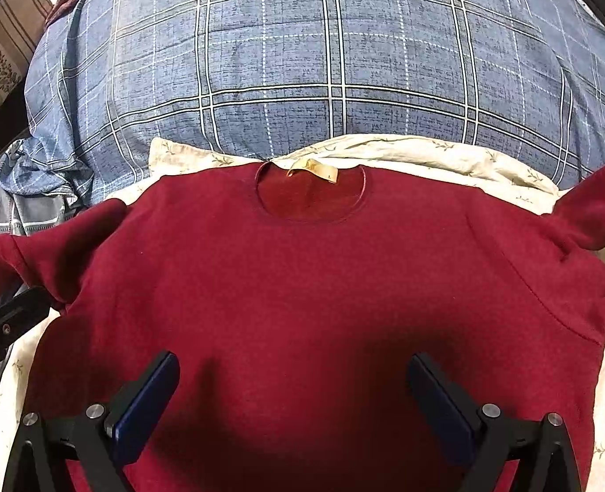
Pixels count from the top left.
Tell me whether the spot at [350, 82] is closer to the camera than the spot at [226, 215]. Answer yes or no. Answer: No.
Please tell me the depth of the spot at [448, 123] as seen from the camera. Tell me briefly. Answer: The scene depth at the spot at [448, 123] is 25.0 centimeters.
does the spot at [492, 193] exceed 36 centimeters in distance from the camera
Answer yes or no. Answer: No.
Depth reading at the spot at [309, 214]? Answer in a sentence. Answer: The spot at [309, 214] has a depth from the camera of 20.3 centimeters.
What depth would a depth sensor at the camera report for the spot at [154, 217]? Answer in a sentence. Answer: From the look of it, the spot at [154, 217] is 20.8 centimeters from the camera.
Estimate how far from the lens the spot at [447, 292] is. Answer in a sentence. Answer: Along the camera's viewing axis, the spot at [447, 292] is 13.5 centimeters out.
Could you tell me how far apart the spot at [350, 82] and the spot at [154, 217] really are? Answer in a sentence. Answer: A straight line from the spot at [350, 82] to the spot at [154, 217] would be 23.7 centimeters long.
